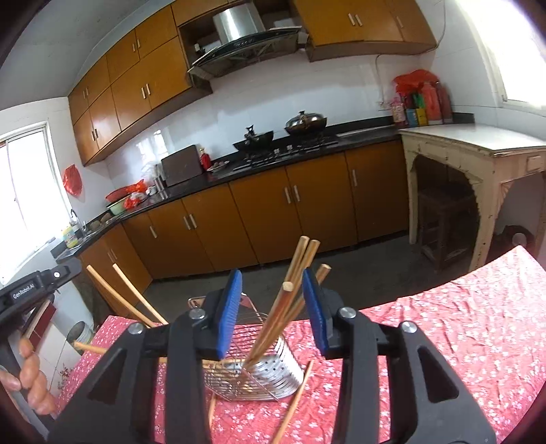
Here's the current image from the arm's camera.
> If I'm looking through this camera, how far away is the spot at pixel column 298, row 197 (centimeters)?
Looks like 131 centimeters.
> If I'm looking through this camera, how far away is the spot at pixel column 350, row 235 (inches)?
About 55 inches.
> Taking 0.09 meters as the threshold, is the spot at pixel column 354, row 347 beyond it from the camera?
no
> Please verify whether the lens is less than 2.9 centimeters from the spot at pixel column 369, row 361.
no
